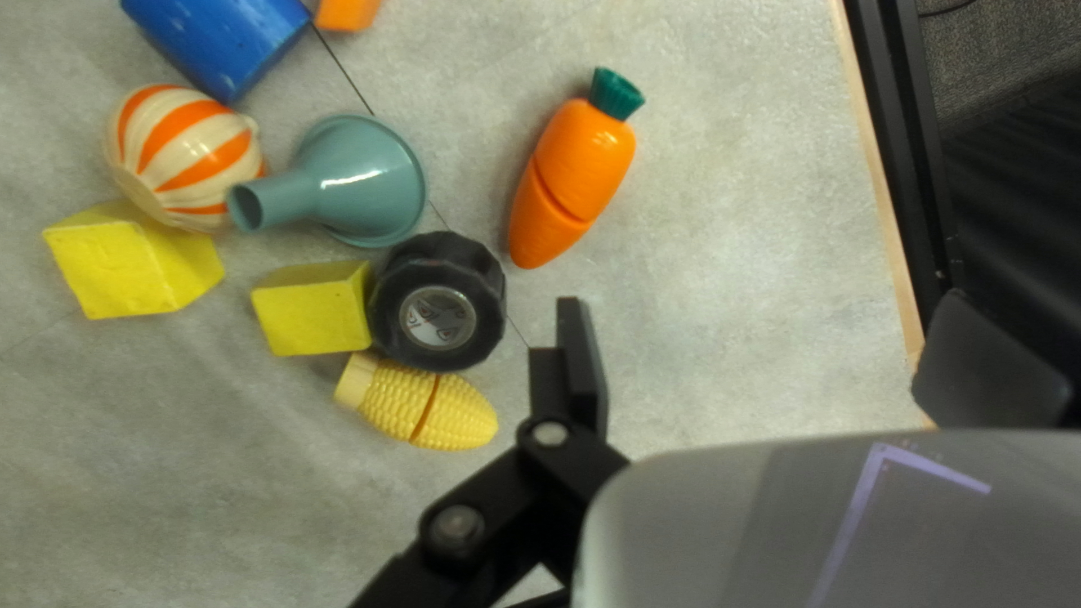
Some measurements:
will need to grip the black wheel, how wide is it 0.054 metres
Identify whichever of the counter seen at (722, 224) and the carrot lies farther from the camera. the counter
Compute the depth of the toy corn in camera coordinates. 0.267 metres
